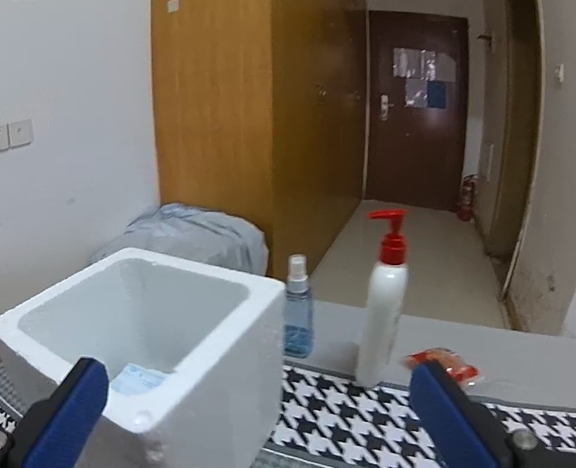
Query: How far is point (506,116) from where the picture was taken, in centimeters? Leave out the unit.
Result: 223.1
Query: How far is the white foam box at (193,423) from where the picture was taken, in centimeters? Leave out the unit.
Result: 18.0
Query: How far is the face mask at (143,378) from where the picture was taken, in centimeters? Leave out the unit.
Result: 26.7
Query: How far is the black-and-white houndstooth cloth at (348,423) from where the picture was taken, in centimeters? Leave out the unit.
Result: 33.9
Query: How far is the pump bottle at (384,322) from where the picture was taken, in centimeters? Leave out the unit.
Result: 35.5
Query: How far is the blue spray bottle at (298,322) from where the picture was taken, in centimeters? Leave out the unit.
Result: 43.3
